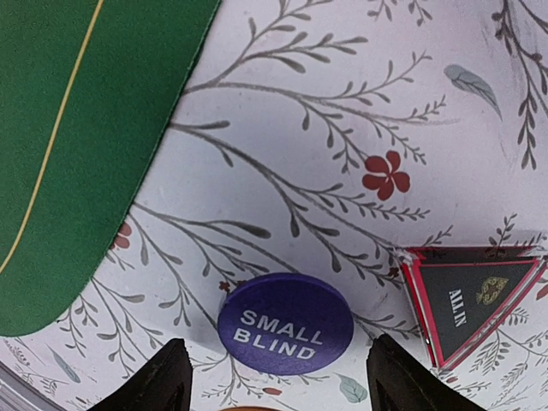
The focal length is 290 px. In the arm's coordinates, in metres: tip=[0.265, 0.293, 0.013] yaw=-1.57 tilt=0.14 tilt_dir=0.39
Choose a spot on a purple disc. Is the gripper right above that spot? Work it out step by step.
Purple disc: pixel (286, 324)
Where the gripper would land: (279, 351)
Gap right in the image: about 0.002 m
Gap up in the image: about 0.013 m
Image right, in the arm's axes = (cos(yaw), sin(yaw)) = (cos(-1.57), sin(-1.57)) = (0.001, -1.000)
Image up, in the arm's axes = (-sin(yaw), cos(yaw)) = (1.000, 0.001)
Move = gap right * image right + gap up * image up = 0.002 * (0.001, -1.000) + 0.013 * (1.000, 0.001) = (0.013, -0.002) m
Target = tip + move = (0.265, 0.293) + (0.013, -0.002) = (0.278, 0.291) m
Distance to move = sqrt(0.013^2 + (-0.002)^2) = 0.013 m
Lined up (within 0.02 m)? 0.013 < 0.02, so yes
